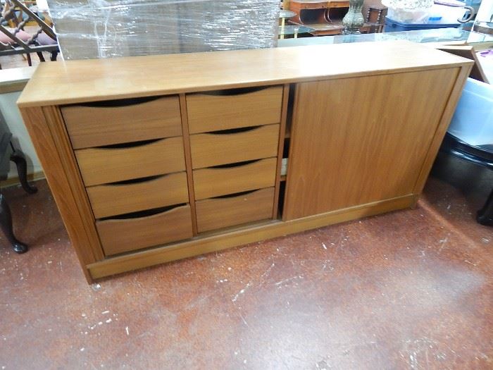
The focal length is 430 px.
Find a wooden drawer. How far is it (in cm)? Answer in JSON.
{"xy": [122, 120], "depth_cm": 145.1}
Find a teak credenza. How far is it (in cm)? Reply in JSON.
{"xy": [236, 144], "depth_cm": 164.2}
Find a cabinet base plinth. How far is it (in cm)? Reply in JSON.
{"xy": [241, 236], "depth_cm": 191.2}
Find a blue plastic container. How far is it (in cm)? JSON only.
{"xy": [413, 27], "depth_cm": 275.5}
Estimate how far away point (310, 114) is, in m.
1.659
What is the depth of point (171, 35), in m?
1.746
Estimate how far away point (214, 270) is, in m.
1.823
